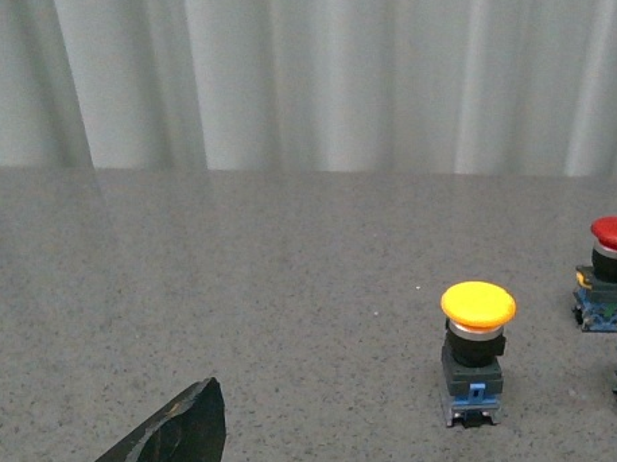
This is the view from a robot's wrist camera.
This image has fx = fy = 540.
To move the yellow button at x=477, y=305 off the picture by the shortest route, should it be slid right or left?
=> right
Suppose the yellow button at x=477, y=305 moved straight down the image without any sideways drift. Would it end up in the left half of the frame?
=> no
